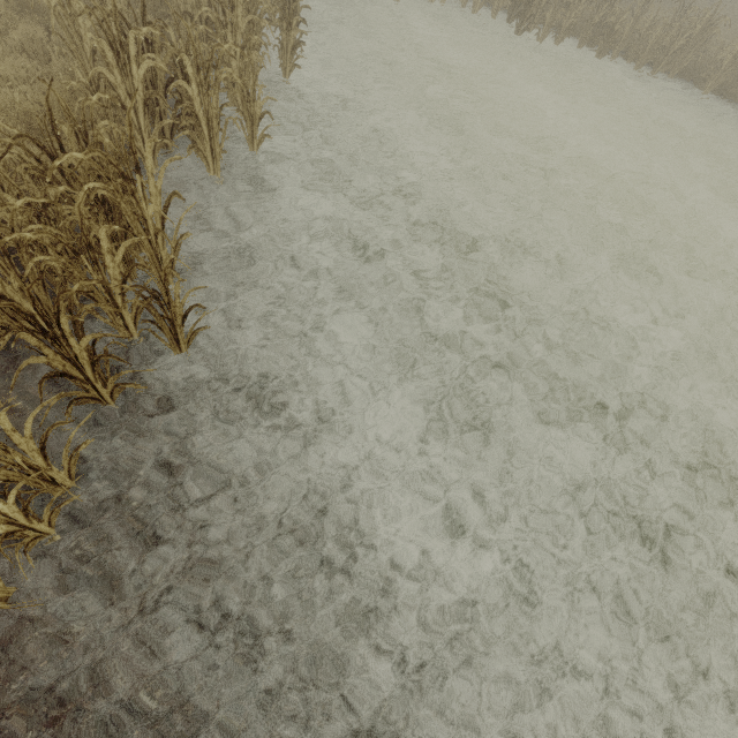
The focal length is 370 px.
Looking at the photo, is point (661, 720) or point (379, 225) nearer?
point (661, 720)

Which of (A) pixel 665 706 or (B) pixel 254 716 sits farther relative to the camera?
(A) pixel 665 706

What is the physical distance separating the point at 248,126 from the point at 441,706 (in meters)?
7.70

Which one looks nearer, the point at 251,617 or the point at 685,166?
the point at 251,617

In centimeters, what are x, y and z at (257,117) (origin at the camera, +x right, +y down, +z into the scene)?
(-176, -398, 583)

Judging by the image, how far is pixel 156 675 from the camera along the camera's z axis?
2762 millimetres

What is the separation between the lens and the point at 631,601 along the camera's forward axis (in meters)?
3.83

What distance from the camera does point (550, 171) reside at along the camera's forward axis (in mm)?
8664

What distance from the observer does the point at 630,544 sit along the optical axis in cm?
415

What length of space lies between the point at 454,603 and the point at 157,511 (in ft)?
9.39

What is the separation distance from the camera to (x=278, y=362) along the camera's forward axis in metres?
4.38

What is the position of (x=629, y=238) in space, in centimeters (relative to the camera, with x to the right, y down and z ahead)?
(552, -278, 784)

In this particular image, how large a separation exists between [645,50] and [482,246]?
12918 millimetres

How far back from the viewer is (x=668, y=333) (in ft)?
20.9

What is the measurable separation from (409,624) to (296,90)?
31.5 feet

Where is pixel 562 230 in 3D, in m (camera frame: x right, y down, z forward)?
(3.87, -2.79, 7.40)

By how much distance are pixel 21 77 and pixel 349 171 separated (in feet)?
17.0

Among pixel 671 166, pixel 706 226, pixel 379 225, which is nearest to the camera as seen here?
pixel 379 225

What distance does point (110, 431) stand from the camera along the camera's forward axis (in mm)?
3566

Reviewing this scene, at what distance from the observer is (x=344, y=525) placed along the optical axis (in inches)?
142

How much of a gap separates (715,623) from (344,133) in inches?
362

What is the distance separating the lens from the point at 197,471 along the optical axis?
11.7 ft

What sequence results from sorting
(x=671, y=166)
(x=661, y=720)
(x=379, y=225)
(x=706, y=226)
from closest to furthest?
(x=661, y=720) → (x=379, y=225) → (x=706, y=226) → (x=671, y=166)
